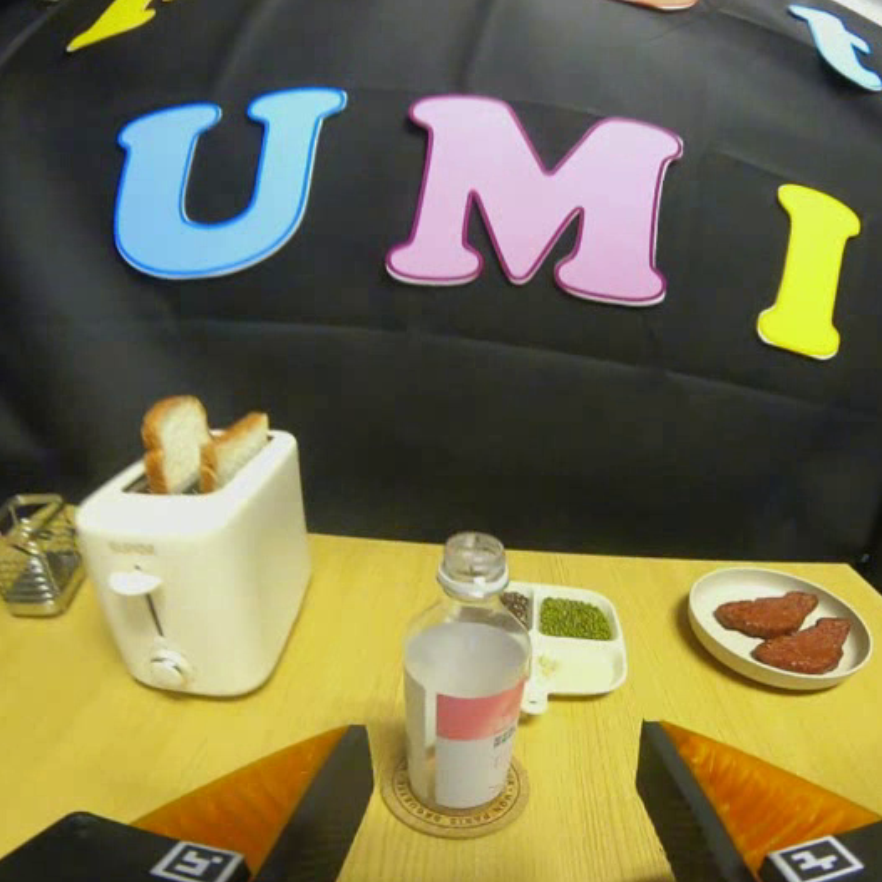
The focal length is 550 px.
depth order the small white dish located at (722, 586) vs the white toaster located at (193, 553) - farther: The small white dish
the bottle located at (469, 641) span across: 5 cm
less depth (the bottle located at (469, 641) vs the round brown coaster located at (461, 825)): The bottle
